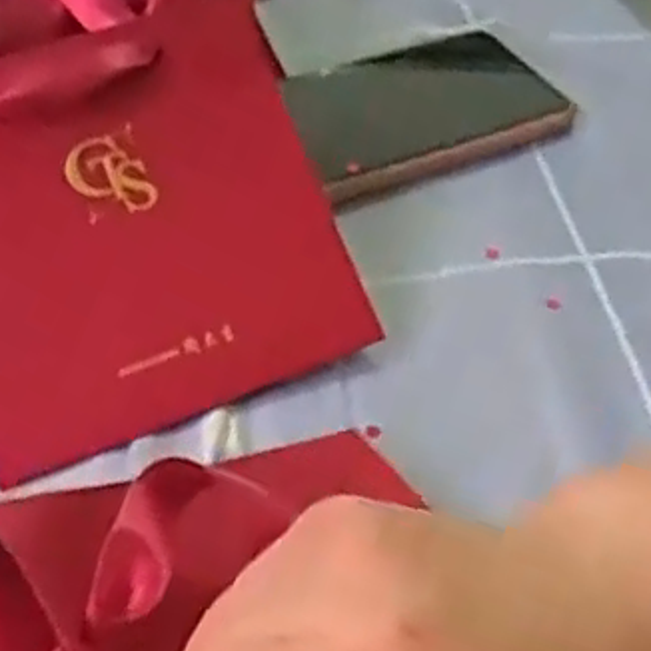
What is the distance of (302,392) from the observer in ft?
1.273

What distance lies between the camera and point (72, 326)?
37.2 centimetres

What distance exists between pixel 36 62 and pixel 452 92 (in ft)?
0.648

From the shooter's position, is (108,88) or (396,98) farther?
(396,98)

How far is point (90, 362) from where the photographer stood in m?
0.370

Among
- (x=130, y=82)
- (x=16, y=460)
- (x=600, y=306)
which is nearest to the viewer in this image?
(x=16, y=460)

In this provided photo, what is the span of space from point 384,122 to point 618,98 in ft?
0.370

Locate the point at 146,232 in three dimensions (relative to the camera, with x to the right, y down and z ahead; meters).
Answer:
(-0.062, -0.032, 0.389)

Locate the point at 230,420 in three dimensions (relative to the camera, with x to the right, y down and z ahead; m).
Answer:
(-0.032, 0.032, 0.379)

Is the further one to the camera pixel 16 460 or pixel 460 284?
pixel 460 284

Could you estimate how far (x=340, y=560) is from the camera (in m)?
0.219

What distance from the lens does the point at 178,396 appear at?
0.376 m

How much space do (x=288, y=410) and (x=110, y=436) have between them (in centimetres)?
6.1

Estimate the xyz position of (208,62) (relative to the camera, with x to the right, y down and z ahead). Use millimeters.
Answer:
(-42, -94, 401)

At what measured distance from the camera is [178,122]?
1.300 feet

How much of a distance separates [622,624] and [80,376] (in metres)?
0.199

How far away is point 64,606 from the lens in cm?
24.3

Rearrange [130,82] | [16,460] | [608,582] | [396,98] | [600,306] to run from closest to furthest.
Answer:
1. [608,582]
2. [16,460]
3. [130,82]
4. [600,306]
5. [396,98]

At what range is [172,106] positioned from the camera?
1.298 feet

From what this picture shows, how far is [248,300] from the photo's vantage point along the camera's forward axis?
0.390 m

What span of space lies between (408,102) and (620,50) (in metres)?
0.121

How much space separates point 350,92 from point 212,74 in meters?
0.119
